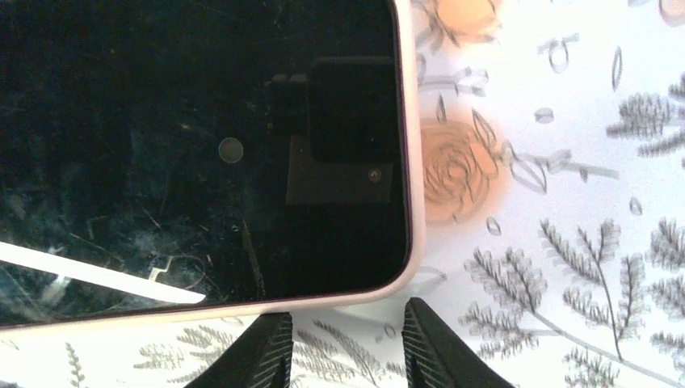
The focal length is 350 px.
- What's the camera's distance to the surface at (597, 331)?
- 0.098 meters
- Now find how far the surface at (390, 326) is from the surface at (439, 165).
- 0.047 meters
- So how far away from us is the surface at (390, 326) in this picture?
- 0.097 meters
- Tell me how far it is between the surface at (586, 220) and the surface at (82, 288).
- 0.132 meters
